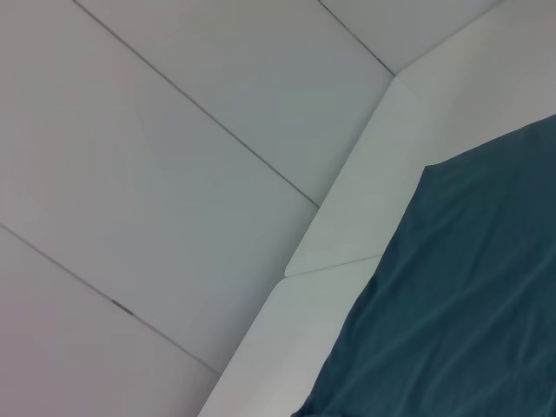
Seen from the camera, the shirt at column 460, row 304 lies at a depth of 51.5 cm.
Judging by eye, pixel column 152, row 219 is 96.9 cm from the camera.
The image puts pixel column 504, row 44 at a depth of 87.8 cm.
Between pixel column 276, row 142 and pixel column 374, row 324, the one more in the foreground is pixel column 374, row 324.
